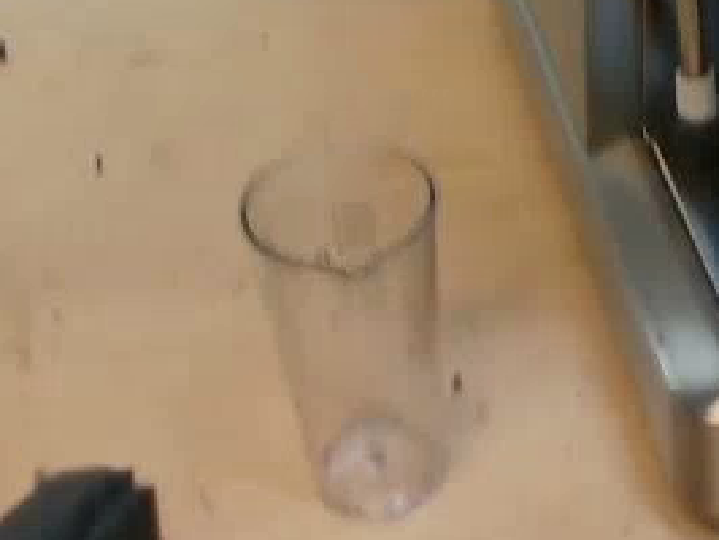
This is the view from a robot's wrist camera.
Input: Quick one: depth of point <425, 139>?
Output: 63.2 cm
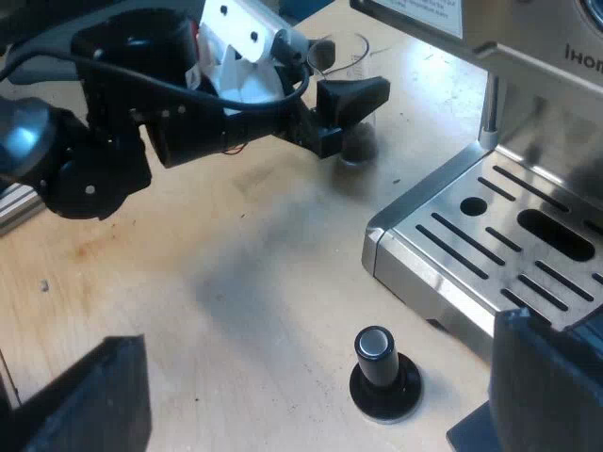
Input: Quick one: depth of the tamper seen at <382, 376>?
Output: 36.6 cm
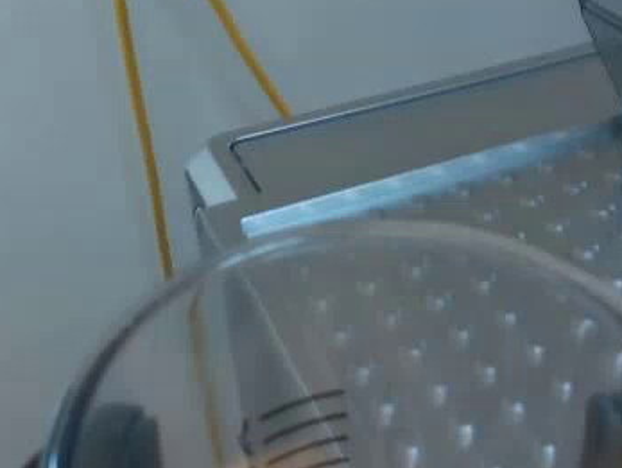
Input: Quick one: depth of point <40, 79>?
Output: 102.3 cm
